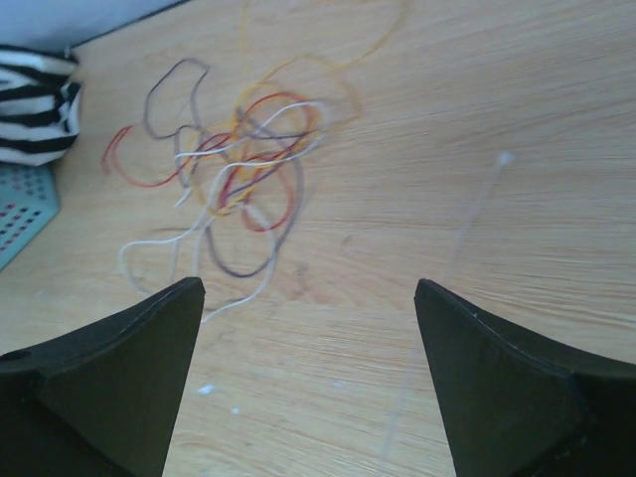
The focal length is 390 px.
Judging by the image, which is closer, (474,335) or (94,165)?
(474,335)

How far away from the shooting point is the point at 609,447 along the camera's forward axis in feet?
0.177

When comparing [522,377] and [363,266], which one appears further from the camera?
[363,266]

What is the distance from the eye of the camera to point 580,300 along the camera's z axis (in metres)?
0.225

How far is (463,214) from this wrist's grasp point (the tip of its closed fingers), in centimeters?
16.3

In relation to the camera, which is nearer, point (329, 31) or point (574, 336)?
point (574, 336)

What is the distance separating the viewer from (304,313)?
0.306 meters

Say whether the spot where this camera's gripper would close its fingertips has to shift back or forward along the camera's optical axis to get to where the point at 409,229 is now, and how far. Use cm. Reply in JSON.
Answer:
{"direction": "forward", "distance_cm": 13.5}

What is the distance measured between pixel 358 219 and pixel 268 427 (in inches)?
6.83

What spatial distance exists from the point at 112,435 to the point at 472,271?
22.6cm

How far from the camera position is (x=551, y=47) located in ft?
0.885

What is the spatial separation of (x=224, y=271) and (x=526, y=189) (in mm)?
251

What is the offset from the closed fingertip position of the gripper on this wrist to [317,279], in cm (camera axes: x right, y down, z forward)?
(0.4, 1.3, 15.9)

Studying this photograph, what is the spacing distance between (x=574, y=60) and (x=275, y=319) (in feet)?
0.933

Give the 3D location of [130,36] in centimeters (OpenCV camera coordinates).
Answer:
(-26.9, -29.1, 54.8)

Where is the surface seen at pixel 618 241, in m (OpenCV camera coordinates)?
(0.173, 0.001, 0.224)

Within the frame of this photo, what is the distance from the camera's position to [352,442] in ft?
0.865

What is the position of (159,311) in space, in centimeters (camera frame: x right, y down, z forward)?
(-4.5, 2.0, 10.8)

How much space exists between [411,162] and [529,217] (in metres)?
0.091

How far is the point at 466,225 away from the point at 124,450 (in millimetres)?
236

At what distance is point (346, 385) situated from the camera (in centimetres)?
27.6

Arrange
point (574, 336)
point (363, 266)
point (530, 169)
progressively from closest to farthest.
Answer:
point (574, 336) → point (530, 169) → point (363, 266)

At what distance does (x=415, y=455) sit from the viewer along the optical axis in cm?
24.4

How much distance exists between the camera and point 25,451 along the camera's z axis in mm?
64

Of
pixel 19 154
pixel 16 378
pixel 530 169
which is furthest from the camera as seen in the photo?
pixel 19 154

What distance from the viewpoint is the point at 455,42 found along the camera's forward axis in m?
0.305

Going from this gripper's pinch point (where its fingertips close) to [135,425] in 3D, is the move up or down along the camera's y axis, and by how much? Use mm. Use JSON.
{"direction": "down", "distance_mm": 28}
